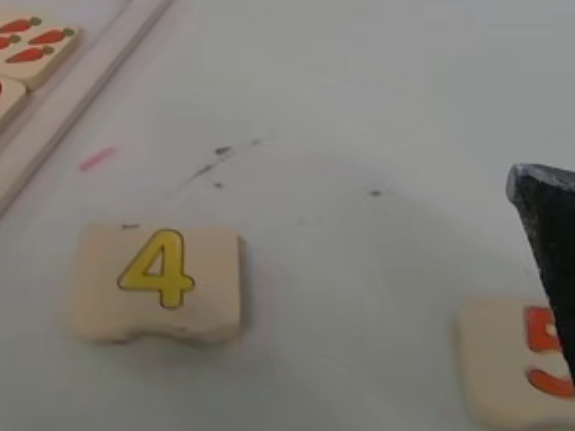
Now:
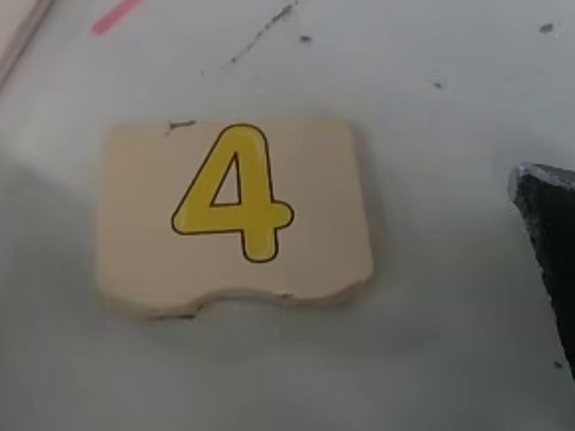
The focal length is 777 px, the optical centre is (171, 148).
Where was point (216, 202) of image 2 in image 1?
[147, 273]
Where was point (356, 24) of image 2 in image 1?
[252, 179]
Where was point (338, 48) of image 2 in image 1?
[238, 192]
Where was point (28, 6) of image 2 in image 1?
[40, 147]
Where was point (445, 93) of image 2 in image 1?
[303, 225]
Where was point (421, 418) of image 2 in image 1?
[260, 409]
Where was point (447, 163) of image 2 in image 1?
[298, 266]
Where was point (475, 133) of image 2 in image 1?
[318, 250]
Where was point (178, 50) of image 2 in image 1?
[135, 184]
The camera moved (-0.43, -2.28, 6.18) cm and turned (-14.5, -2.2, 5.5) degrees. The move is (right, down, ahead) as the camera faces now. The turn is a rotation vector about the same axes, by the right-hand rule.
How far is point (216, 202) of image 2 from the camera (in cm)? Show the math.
Same point in image 1: (147, 273)
Lens distortion: small
Corrected for the turn = (147, 273) rotated by (14.5, 2.2, -5.5) degrees = (180, 76)
Shift in y = 76 - 202 = -126 px
Pixels from centre = 76 - 148 = -72 px
Depth = (focal length * move down - pixels from centre * move ahead) / shift = (777 * (-2.28) - (-72) * 6.18) / (-126) = (-1771.56 - (-444.96)) / (-126) = -1326.6 / (-126) = 10.5 cm
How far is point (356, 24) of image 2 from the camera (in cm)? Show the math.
Same point in image 1: (252, 179)
Lens distortion: small
Corrected for the turn = (252, 179) rotated by (14.5, 2.2, -5.5) degrees = (278, -30)
Shift in x = 278 - 356 = -78 px
Pixels from centre = 278 - 171 = 107 px
Depth = (focal length * move right - pixels from centre * move ahead) / shift = (777 * (-0.43) - 107 * 6.18) / (-78) = (-334.11 - 661.26) / (-78) = -995.37 / (-78) = 12.8 cm
